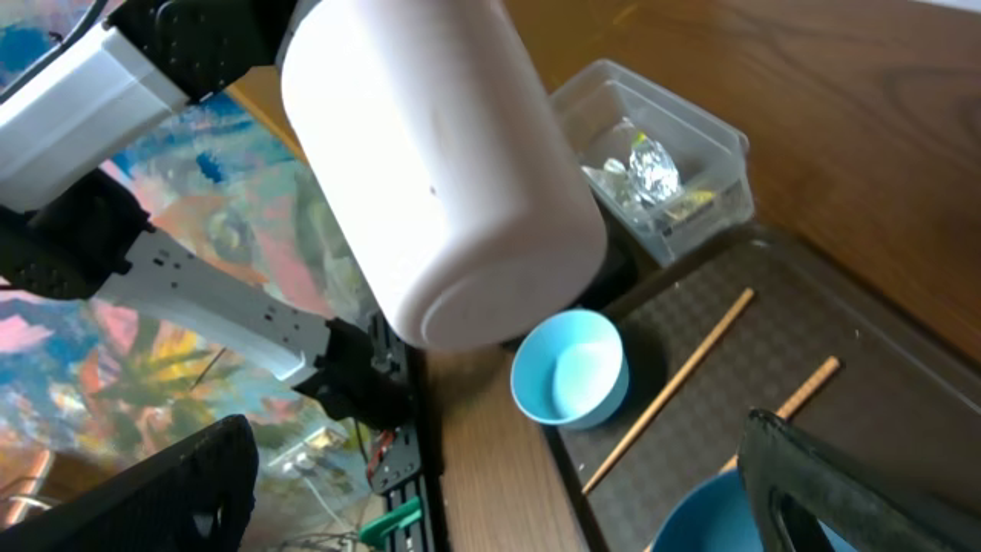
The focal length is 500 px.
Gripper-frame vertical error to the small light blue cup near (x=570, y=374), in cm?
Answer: down by 24.1 cm
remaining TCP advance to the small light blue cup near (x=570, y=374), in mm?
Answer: 357 mm
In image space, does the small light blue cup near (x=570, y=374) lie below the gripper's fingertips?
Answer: no
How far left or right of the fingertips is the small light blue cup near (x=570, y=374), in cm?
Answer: right by 8.6 cm
